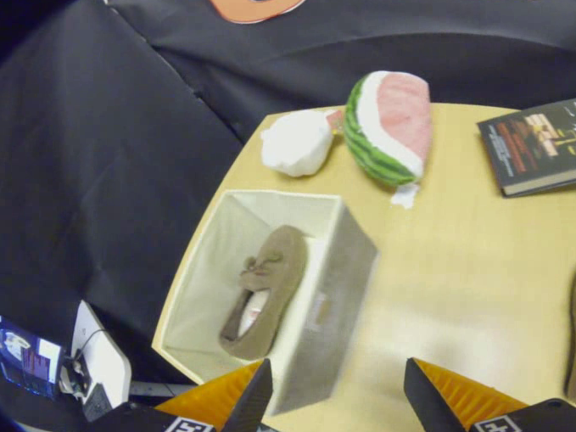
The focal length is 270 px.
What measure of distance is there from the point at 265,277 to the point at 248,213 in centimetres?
11.1

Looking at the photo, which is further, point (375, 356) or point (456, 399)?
point (375, 356)

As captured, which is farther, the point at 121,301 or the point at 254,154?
the point at 121,301

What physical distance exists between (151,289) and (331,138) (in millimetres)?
1036

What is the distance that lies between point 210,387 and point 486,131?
0.54 m

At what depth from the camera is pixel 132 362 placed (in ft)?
2.94

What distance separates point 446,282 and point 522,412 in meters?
0.30

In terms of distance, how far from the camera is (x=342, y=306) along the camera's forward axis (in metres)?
0.29

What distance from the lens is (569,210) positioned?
0.834 feet

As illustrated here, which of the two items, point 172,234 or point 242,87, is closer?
point 242,87

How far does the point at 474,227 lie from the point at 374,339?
0.24 meters

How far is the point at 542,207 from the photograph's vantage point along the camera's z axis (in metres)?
0.29

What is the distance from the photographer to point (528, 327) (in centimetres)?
21.3

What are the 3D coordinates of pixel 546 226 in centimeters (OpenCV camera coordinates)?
(37.6, 0.3, 26.9)

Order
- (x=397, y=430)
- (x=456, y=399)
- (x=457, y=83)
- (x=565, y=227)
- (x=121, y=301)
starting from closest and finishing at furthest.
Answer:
1. (x=456, y=399)
2. (x=397, y=430)
3. (x=565, y=227)
4. (x=457, y=83)
5. (x=121, y=301)

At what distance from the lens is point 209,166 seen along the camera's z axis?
3.523 feet

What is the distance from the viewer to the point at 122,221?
93.2 cm

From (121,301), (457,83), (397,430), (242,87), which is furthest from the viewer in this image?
(121,301)

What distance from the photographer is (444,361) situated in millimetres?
252

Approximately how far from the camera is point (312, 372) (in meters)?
0.24

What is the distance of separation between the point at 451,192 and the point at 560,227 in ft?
0.65

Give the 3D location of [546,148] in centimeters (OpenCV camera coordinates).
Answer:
(37.9, -14.1, 26.3)

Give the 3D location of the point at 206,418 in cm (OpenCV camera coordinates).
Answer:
(-3.9, 8.7, 7.4)
